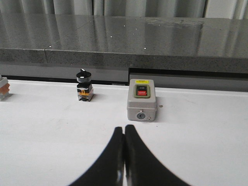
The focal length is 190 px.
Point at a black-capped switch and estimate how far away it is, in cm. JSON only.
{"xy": [84, 86], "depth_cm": 44.0}
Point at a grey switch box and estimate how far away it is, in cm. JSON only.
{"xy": [142, 99], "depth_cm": 37.8}
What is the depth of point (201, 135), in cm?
35.9
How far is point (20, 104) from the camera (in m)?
0.45
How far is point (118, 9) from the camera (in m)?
1.05
